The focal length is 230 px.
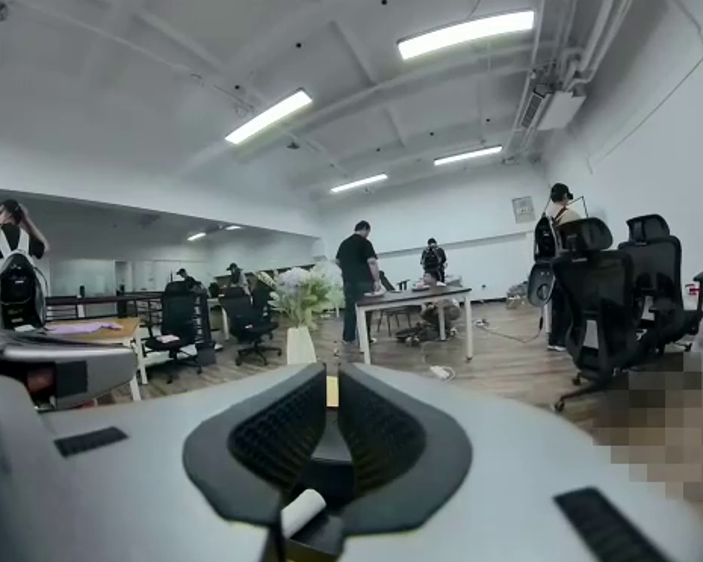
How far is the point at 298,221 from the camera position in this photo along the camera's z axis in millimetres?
5185

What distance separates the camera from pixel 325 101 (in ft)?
8.841

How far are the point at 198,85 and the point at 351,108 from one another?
207.2cm

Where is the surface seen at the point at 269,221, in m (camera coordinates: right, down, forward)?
(-1.656, -1.201, 4.360)

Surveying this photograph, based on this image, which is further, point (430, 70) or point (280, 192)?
point (280, 192)

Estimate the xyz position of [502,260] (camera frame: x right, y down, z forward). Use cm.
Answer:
(339.4, -39.1, 469.5)

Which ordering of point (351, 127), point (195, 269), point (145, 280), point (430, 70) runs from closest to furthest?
point (430, 70), point (351, 127), point (145, 280), point (195, 269)

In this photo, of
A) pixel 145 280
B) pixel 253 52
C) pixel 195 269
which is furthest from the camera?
pixel 195 269

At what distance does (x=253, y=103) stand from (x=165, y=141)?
149.4 centimetres

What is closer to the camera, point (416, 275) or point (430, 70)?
point (430, 70)

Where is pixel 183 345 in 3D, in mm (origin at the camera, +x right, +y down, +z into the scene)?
(-1854, 768, 2174)

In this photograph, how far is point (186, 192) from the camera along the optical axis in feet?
9.264

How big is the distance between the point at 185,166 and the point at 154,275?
2760mm

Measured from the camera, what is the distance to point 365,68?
2114mm

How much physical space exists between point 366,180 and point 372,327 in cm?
279.1

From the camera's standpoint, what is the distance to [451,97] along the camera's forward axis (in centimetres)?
268.7

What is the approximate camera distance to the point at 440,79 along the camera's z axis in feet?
7.210

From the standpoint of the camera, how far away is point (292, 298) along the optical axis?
1.650ft

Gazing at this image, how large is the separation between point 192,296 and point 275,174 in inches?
128.12

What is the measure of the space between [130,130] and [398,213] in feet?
17.631

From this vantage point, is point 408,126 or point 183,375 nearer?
point 183,375

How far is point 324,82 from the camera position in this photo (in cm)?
233.8

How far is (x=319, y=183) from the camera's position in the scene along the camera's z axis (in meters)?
4.779
